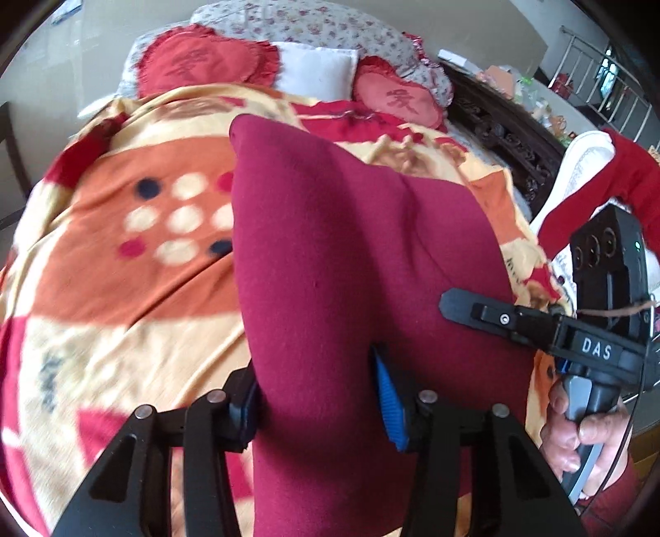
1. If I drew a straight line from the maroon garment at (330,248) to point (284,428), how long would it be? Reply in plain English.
Point (284,428) lies at a distance from the maroon garment at (330,248) of about 0.077 m.
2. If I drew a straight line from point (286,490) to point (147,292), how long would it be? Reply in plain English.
Point (147,292) lies at a distance from point (286,490) of about 0.199 m.
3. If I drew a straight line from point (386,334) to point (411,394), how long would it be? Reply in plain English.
Point (411,394) lies at a distance from point (386,334) of about 0.044 m.
